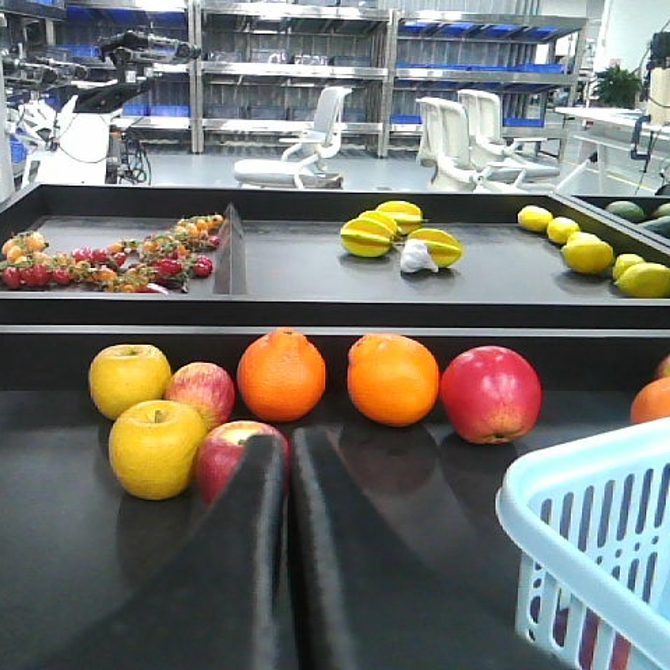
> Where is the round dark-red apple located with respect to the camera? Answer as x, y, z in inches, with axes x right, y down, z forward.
(7.6, 2.8, 25.4)
